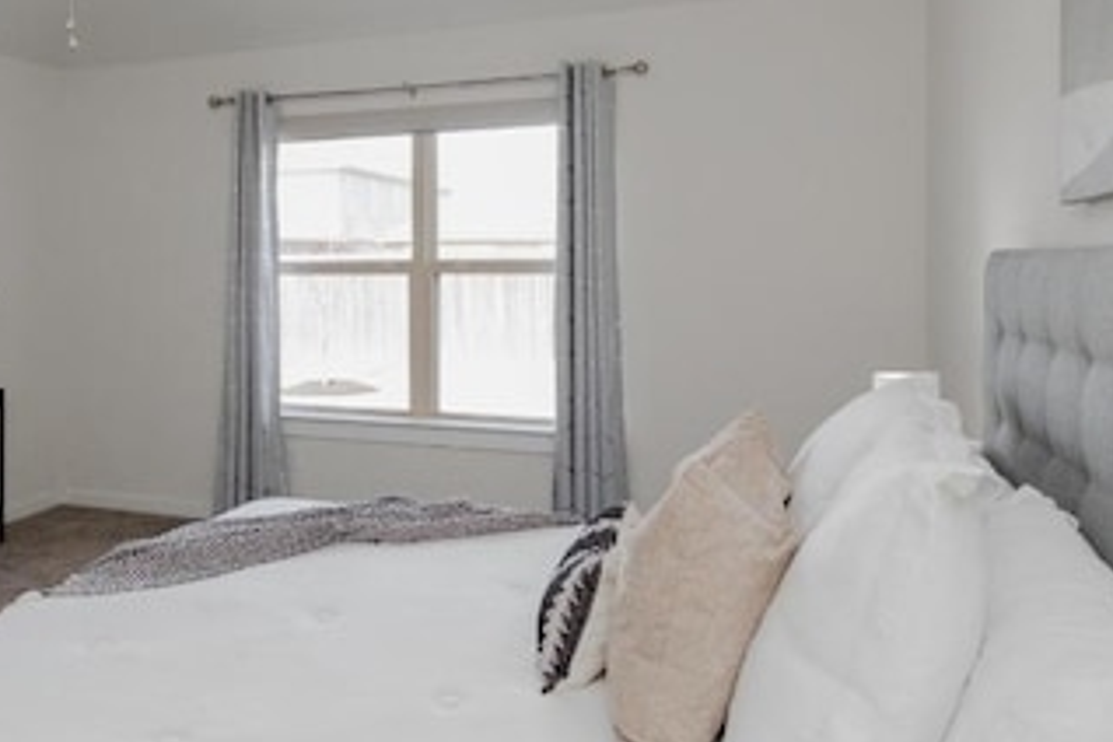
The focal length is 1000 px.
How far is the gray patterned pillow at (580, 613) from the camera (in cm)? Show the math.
Opposite edges: (592, 520), (551, 692)
Actual size ≈ 29.1 cm
Size in the image = sqrt((592 - 551)^2 + (692 - 520)^2) = 177 px
Depth = focal length * actual size / size in the image = 1000 * 29.1 / 177 = 164.4 cm
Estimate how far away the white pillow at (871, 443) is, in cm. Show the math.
Opposite edges: (790, 509), (961, 415)
Actual size ≈ 32.7 cm
Size in the image = sqrt((961 - 790)^2 + (509 - 415)^2) = 195 px
Depth = focal length * actual size / size in the image = 1000 * 32.7 / 195 = 167.7 cm
